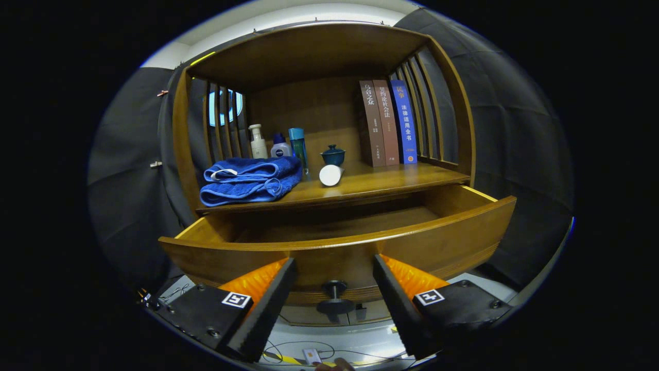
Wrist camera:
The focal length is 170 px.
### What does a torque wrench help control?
How tightly a bolt is turned

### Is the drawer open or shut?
Open

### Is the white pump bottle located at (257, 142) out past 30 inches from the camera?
no

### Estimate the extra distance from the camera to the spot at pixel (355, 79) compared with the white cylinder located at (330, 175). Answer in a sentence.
In this image, the spot at pixel (355, 79) is behind the white cylinder located at (330, 175) by roughly 7 inches.

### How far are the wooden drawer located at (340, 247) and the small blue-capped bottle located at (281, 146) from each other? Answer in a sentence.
distance from the wooden drawer located at (340, 247) to the small blue-capped bottle located at (281, 146) is roughly 16 inches

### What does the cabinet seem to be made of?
Brown wood

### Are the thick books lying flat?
No, they are standing upright.

